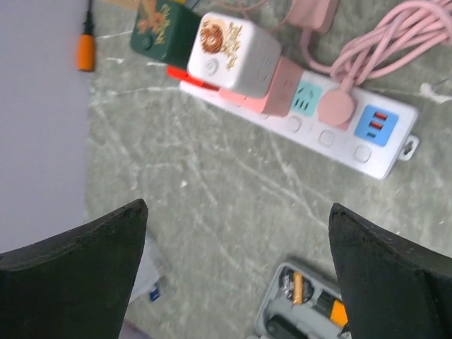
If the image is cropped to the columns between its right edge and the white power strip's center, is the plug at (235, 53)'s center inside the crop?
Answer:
no
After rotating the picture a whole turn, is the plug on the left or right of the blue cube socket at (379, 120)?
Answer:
left
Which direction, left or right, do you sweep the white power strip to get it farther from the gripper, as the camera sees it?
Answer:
right
